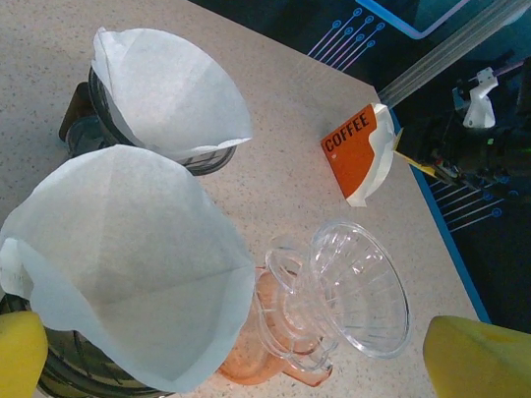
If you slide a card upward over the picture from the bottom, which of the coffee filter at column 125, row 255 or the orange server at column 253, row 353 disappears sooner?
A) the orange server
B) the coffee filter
A
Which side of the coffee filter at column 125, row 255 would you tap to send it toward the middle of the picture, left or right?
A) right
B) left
B
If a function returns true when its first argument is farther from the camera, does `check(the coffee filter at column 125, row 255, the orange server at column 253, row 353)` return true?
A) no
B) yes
A
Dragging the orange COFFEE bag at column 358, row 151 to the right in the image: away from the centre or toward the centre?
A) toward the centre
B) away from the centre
B
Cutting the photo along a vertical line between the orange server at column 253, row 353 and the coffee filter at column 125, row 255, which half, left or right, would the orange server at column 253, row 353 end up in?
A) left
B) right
B
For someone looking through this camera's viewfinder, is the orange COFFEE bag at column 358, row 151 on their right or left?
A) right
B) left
A
